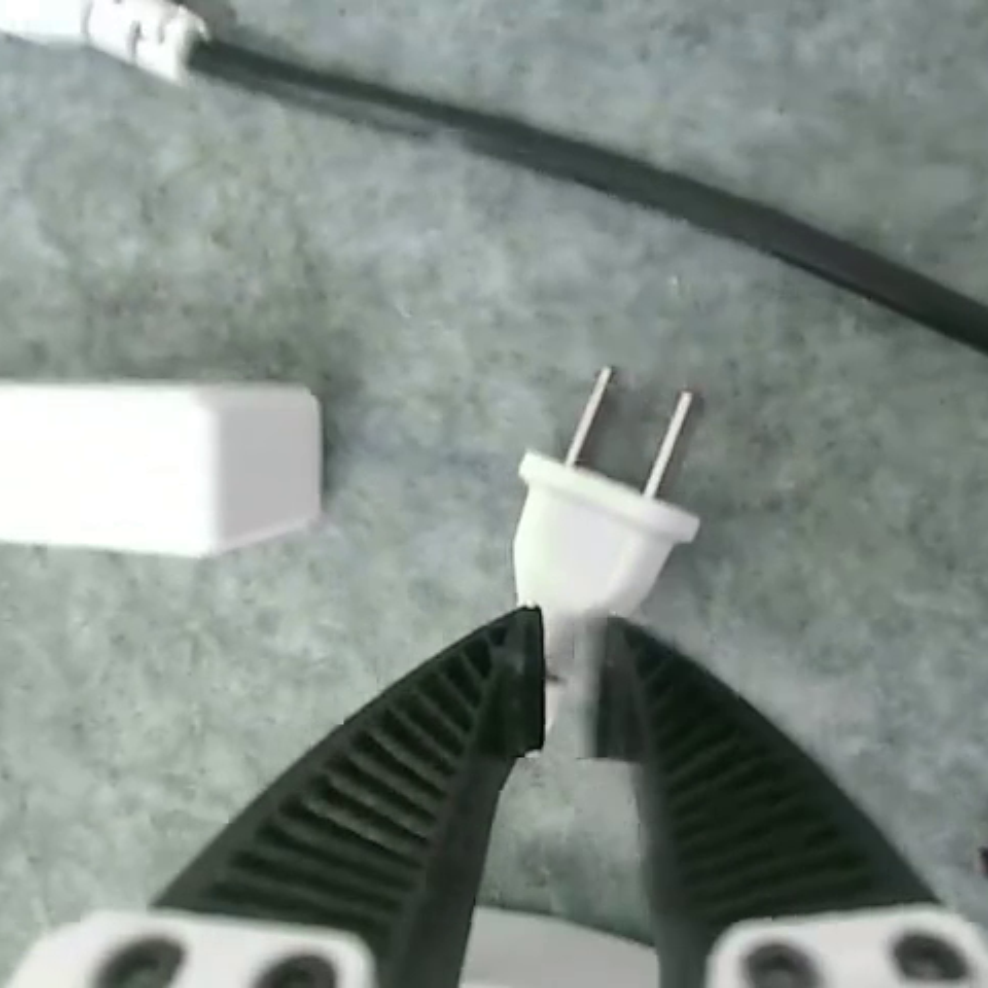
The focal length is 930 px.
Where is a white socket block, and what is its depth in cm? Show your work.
Pixel: (136, 466)
Edge pixels: (135, 552), (137, 381)
Size in pixels = √((137 − 135)² + (552 − 381)²) = 171 px
True size ≈ 2.2 cm
Distance from the camera = focal length × true size ÷ size in pixels = 930 × 2.2 ÷ 171 = 12.0 cm
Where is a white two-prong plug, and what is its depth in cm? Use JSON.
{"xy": [604, 532], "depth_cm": 12.3}
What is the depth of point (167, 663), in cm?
15.0
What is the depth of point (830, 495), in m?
0.13
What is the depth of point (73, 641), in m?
0.15
